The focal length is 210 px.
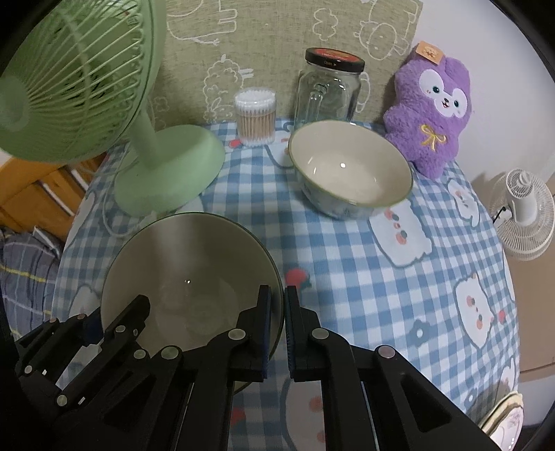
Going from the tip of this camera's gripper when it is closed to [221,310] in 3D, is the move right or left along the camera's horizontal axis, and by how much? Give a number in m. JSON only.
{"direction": "left", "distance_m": 0.044}

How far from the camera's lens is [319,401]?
0.14m

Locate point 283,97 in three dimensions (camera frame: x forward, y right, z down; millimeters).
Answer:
(282, 12, -220)

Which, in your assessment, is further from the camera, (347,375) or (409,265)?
(409,265)

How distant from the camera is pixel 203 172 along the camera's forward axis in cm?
24.0

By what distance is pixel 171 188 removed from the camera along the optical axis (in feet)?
0.72

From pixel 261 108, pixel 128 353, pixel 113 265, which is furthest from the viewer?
pixel 261 108

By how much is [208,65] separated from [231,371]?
34.2 cm

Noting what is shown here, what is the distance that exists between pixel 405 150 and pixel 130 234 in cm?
38.7

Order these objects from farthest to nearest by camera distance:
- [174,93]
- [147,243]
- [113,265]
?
1. [174,93]
2. [147,243]
3. [113,265]

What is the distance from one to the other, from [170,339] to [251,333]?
0.343 feet

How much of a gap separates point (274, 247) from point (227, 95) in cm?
24.8

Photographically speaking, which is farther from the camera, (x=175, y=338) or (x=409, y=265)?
(x=409, y=265)

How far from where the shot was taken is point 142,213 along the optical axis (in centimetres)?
21.9

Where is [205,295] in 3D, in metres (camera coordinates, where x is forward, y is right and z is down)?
(0.165, -0.058, 0.047)

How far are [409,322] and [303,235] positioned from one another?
14.4cm

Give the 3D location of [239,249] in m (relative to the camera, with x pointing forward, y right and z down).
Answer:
(0.145, -0.025, 0.008)

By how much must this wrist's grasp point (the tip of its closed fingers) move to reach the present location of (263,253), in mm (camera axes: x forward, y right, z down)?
(1, -8, -27)

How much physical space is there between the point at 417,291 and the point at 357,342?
3.49 inches

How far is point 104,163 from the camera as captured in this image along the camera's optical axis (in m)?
0.28

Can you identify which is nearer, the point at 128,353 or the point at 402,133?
the point at 128,353

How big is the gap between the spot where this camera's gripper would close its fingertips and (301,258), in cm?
8.1

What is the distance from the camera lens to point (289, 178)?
0.830 ft

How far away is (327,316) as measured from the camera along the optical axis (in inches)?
7.02

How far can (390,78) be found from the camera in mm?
238

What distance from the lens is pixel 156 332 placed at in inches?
5.44

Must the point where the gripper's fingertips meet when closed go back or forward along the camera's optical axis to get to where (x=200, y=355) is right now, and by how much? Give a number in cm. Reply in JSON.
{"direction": "back", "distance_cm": 5.9}
